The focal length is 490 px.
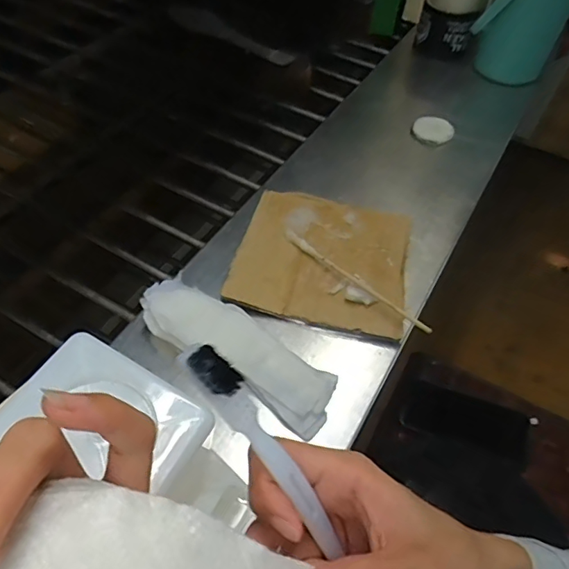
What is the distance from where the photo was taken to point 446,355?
4.644 feet

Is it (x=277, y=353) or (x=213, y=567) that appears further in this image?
(x=277, y=353)

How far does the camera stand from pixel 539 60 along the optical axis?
90.3 centimetres

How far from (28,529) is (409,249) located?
482 mm

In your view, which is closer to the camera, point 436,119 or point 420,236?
point 420,236

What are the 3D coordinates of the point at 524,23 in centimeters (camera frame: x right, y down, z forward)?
(37.9, -41.0, 79.3)

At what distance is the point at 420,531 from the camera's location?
0.205 metres

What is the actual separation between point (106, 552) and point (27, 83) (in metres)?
0.844

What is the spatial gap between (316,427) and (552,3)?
72.6cm

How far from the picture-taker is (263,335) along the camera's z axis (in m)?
0.449

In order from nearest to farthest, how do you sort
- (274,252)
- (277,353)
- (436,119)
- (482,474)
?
(277,353) < (274,252) < (482,474) < (436,119)

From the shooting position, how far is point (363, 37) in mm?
976

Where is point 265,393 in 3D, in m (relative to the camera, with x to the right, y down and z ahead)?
(-0.016, 0.095, 0.424)

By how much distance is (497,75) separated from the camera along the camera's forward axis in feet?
3.115

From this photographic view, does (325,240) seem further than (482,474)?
No

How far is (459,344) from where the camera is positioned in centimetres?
142.2

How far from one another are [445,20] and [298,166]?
0.368m

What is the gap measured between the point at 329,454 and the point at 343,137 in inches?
21.29

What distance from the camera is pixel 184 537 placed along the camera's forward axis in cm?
15.7

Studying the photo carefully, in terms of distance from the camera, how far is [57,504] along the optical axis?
0.148 meters

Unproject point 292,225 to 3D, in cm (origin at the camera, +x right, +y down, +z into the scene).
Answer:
(0.9, -6.6, 55.9)

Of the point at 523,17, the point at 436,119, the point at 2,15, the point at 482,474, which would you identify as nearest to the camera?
the point at 482,474

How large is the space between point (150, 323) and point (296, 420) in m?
0.159
